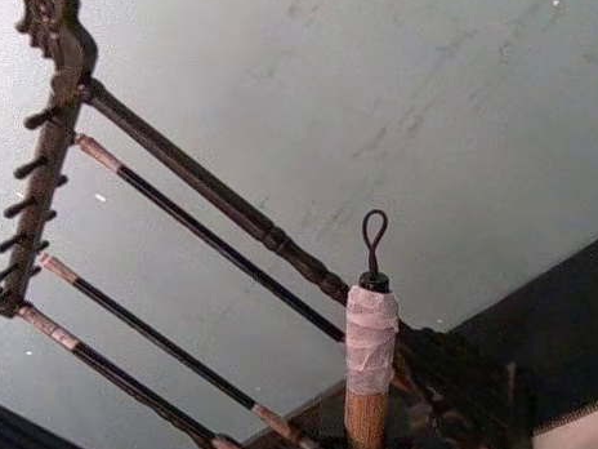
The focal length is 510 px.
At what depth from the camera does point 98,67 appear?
1.530 ft

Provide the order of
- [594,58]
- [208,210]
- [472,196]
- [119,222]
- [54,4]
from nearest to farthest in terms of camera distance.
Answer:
1. [54,4]
2. [594,58]
3. [472,196]
4. [208,210]
5. [119,222]

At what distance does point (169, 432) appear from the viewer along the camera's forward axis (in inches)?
33.74

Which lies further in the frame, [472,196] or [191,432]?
[191,432]

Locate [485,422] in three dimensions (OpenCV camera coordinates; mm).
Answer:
(111, 118, 287)

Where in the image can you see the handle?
(367, 421)

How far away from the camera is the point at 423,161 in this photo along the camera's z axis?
15.83 inches

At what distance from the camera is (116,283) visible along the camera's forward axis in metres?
0.650

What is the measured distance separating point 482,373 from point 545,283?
0.131 m

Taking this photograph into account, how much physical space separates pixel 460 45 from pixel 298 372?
43.2 centimetres

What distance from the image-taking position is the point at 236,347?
643 millimetres

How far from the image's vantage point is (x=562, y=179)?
36.8 centimetres

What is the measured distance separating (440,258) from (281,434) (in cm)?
20.4

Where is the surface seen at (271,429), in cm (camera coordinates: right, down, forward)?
(-2.2, 16.4, 40.2)

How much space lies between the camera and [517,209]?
0.395 meters

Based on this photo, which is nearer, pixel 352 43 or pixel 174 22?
pixel 352 43

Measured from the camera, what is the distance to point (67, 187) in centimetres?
57.6

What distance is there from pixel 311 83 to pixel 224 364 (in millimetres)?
418
